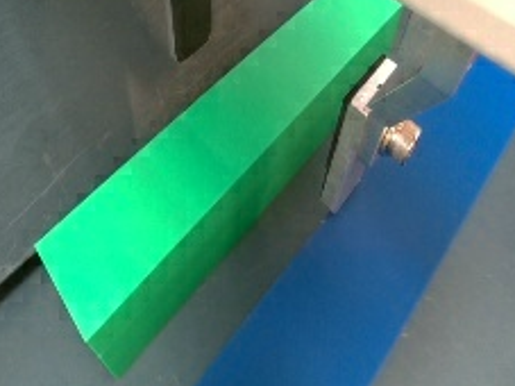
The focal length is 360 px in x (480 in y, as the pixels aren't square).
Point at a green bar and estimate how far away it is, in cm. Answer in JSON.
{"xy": [123, 262], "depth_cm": 12.4}
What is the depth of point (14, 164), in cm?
15.1
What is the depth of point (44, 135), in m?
0.156
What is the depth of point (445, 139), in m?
0.148
